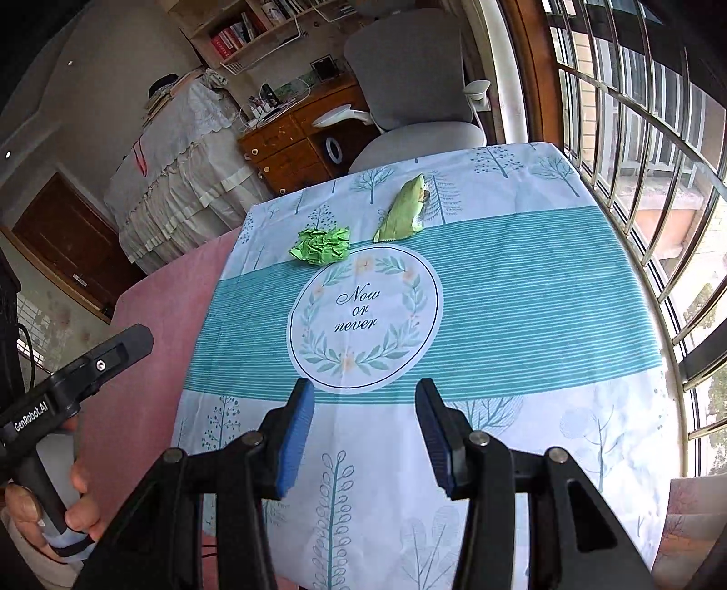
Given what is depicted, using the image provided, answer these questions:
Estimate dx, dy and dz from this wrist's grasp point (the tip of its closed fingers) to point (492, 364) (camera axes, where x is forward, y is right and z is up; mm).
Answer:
(104, 116, -11)

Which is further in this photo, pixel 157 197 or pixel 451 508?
pixel 157 197

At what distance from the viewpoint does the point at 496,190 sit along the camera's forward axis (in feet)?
1.110

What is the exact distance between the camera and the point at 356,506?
212 mm

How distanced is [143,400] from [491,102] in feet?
5.215

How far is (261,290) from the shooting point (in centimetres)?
42.7

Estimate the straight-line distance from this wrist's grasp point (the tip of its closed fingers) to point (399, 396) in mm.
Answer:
137

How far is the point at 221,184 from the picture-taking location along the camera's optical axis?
48.71 inches

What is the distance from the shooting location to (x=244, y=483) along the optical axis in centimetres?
5.6

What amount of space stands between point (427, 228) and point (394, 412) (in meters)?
0.236

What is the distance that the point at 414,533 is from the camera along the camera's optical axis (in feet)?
0.591

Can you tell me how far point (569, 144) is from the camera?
26.98 inches

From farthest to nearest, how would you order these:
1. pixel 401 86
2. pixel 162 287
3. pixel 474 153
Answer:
1. pixel 162 287
2. pixel 401 86
3. pixel 474 153

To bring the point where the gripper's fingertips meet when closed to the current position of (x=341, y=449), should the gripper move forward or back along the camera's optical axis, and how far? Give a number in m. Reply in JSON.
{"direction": "forward", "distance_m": 0.119}

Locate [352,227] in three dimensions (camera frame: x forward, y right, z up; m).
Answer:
(0.414, -0.018, 0.131)

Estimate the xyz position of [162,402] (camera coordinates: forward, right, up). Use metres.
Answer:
(0.634, -0.600, -0.267)

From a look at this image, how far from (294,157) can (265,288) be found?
3.614ft

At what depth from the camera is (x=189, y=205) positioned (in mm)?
1340

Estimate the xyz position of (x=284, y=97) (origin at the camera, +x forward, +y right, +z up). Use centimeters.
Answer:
(124.4, -48.1, 128.7)

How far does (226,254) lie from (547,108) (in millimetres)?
1259

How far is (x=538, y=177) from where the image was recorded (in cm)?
32.0

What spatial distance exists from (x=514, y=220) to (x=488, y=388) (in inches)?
8.42

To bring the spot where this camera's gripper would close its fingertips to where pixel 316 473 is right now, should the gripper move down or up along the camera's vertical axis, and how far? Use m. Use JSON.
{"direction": "down", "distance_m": 0.125}

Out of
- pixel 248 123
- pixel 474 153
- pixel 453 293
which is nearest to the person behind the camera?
pixel 453 293

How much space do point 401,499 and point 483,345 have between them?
16.2cm

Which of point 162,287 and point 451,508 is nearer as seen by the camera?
point 451,508

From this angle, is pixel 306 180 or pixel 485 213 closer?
pixel 485 213
